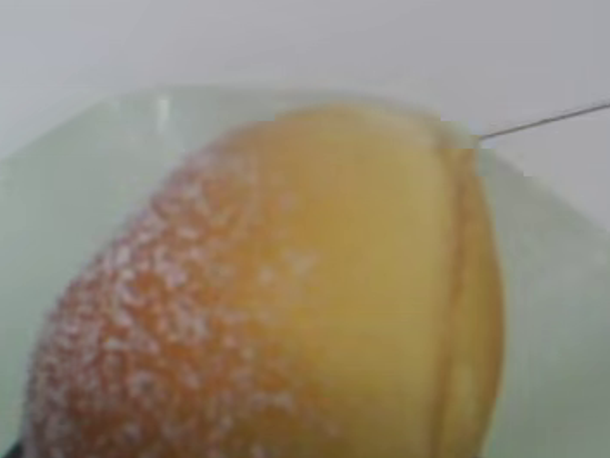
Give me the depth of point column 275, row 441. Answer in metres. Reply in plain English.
The estimated depth of point column 275, row 441 from the camera is 0.074 m.
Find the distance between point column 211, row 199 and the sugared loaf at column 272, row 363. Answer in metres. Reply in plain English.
Point column 211, row 199 and the sugared loaf at column 272, row 363 sit about 0.017 m from each other.
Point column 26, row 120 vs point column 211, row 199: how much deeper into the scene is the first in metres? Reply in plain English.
The distance from the camera to point column 26, row 120 minus the distance to point column 211, row 199 comes out to 0.215 m.
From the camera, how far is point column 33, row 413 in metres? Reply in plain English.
Relative to the camera, point column 33, row 413 sits at a depth of 0.081 m.
